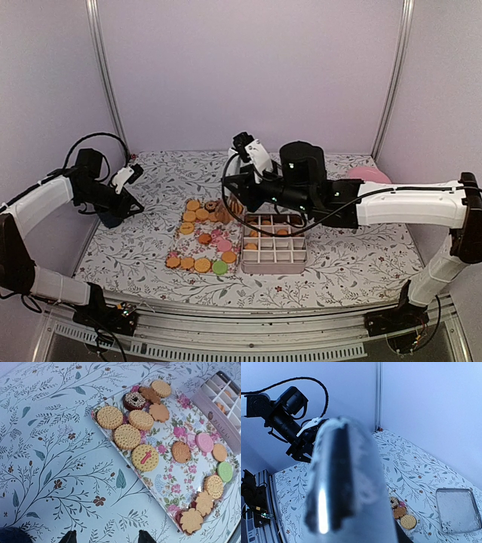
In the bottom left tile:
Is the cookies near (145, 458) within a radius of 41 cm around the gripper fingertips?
yes
